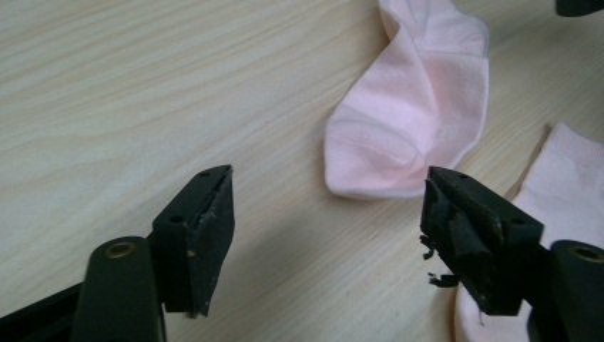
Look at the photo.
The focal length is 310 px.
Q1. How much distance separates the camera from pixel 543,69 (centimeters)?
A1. around 21.8 centimeters

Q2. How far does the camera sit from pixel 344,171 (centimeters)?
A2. around 14.2 centimeters

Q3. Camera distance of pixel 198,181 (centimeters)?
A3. around 8.8 centimeters

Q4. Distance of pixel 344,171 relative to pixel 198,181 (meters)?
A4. around 0.073 meters

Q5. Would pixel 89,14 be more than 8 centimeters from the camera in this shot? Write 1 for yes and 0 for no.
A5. 1

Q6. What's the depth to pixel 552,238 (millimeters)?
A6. around 169 millimeters

